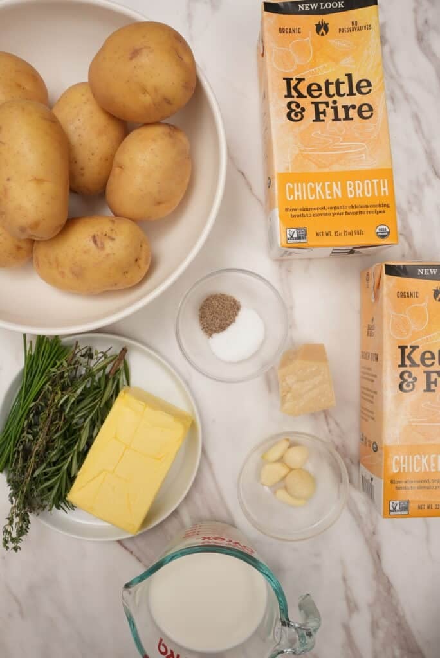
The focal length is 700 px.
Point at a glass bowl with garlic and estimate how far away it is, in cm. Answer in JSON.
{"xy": [293, 486], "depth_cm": 62.0}
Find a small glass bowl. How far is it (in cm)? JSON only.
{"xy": [248, 298], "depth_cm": 64.5}
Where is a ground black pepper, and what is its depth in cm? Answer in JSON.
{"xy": [218, 312], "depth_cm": 62.5}
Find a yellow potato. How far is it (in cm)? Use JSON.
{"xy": [94, 256], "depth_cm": 51.9}
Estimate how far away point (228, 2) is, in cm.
62.0
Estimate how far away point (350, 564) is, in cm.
64.4
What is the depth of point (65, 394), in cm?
57.9
